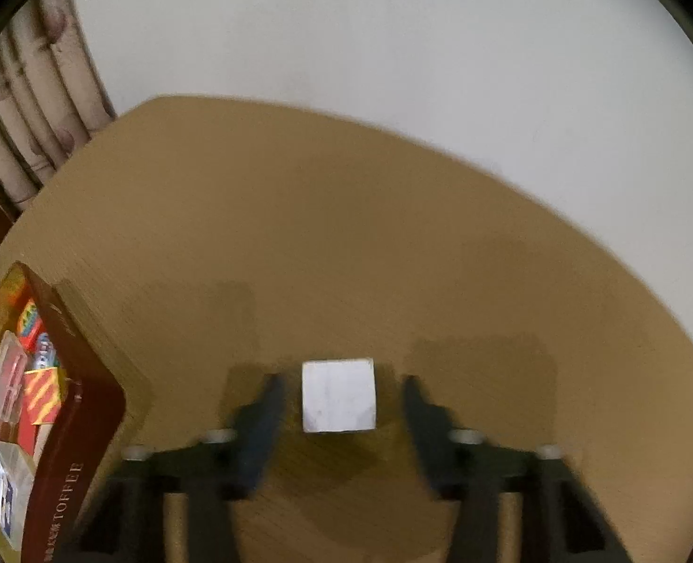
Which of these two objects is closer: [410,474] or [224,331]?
[410,474]

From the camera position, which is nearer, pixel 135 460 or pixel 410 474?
pixel 135 460

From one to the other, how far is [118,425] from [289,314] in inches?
5.20

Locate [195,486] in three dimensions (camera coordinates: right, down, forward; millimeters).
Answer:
(-37, 49, 50)

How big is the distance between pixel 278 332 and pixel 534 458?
5.24 inches

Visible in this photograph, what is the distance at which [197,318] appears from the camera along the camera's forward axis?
0.16 metres

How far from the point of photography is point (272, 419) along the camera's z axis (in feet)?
0.27

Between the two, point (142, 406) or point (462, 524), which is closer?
point (462, 524)

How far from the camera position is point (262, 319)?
6.21 inches

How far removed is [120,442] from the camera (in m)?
0.11

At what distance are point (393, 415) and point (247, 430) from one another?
0.251 feet

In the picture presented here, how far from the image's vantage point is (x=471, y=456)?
6.4 cm

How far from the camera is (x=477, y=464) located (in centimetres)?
6.0

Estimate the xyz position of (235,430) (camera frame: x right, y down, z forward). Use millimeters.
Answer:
(-32, 43, 71)

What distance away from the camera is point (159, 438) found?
0.12 meters

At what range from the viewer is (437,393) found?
5.11 inches

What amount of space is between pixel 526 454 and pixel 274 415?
0.270 feet
